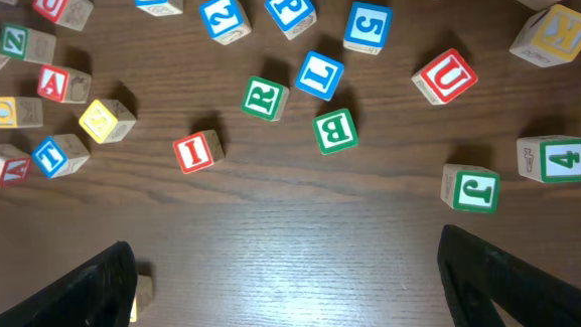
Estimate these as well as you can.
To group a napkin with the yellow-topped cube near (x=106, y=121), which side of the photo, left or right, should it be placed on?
left
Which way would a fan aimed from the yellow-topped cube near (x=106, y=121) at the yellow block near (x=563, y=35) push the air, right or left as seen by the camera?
right
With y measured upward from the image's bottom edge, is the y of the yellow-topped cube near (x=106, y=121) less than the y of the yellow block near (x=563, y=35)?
yes
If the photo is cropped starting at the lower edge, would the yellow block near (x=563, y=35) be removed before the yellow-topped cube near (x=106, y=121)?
no
